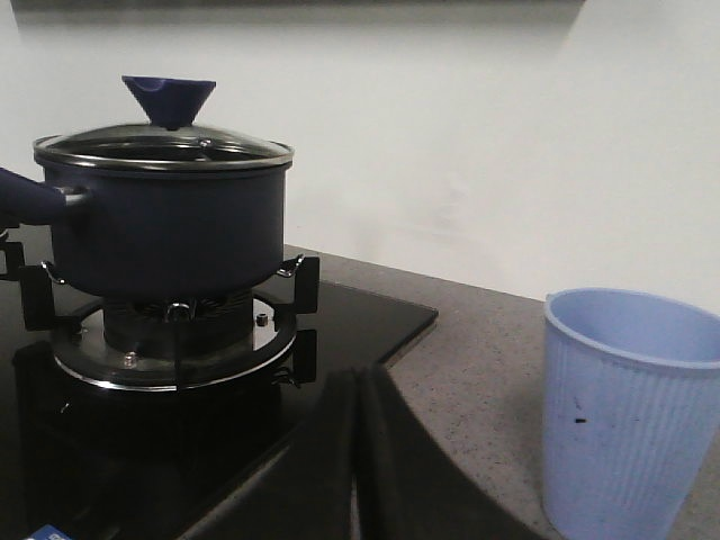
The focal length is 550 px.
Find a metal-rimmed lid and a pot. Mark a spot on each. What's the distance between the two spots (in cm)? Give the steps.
Metal-rimmed lid: at (169, 143), depth ~ 37.1 cm
Pot: at (163, 208), depth ~ 32.5 cm
Offset across the image ~ 5.0 cm
Depth offset = 37.1 - 32.5 = 4.6 cm
Total distance = sqrt(offset across the image**2 + depth offset**2) = sqrt(5.0**2 + 4.6**2) = 6.8 cm
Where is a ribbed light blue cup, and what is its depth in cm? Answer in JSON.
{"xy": [631, 422], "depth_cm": 21.9}
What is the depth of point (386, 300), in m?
0.52
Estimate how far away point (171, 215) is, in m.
0.33
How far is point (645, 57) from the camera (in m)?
0.48
